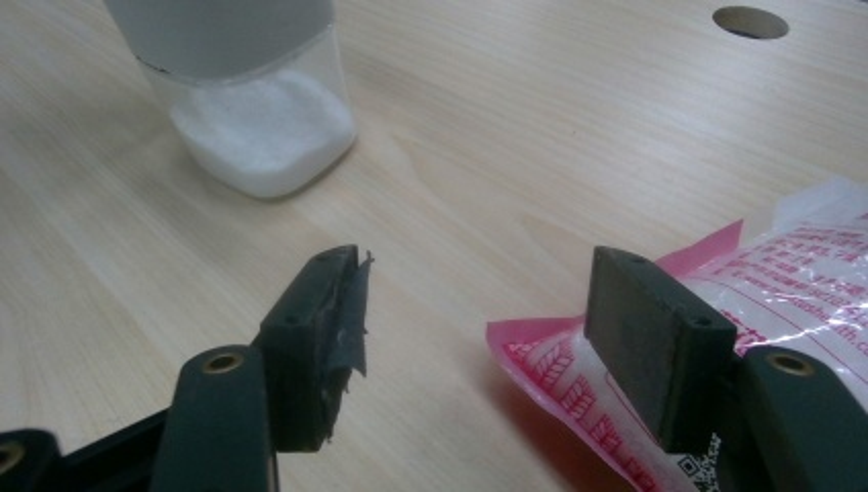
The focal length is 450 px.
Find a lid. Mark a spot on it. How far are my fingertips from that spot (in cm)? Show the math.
Where the fingertips would meet: pixel (468, 272), depth ~ 11.2 cm
Lid: pixel (197, 37), depth ~ 15.0 cm
Forward = object depth - fingertip depth = 15.0 - 11.2 = 3.8 cm
Right of the fingertips ~ -8.9 cm
Down from the fingertips ~ -7.7 cm
Total distance = sqrt(forward**2 + right**2 + down**2) = sqrt(3.8**2 + (-8.9)**2 + (-7.7)**2) = 12.4 cm
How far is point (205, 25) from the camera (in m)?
0.147
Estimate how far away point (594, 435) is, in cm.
13.1
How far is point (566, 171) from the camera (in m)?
0.226
